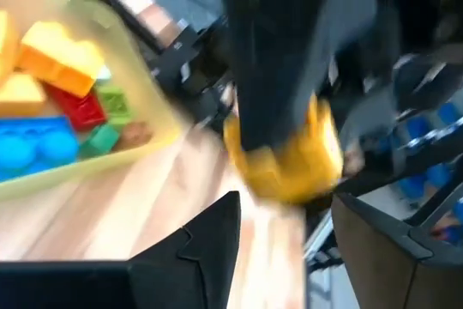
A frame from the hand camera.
the small yellow brick at (x=2, y=29) in-plane TCP correction = 22.5 centimeters to the left / 7.6 centimeters up
end effector lateral offset to the green brick at (x=99, y=142) = 18.3 centimeters to the left
depth to the green brick at (x=99, y=142) = 29.0 centimeters
